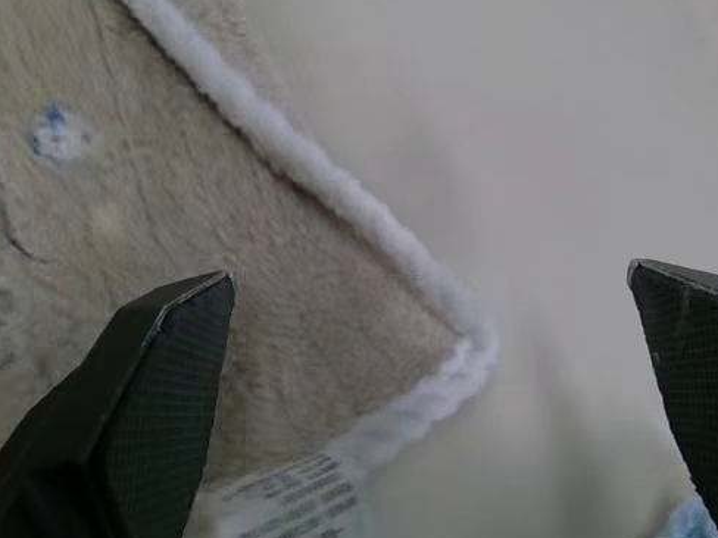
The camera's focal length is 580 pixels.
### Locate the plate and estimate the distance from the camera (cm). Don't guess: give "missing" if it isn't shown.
missing

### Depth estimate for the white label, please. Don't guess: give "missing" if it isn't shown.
11.2 cm

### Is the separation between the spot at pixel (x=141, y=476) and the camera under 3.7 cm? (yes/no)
no

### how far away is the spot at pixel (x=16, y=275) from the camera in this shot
10.3 cm

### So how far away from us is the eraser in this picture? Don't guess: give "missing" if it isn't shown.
missing

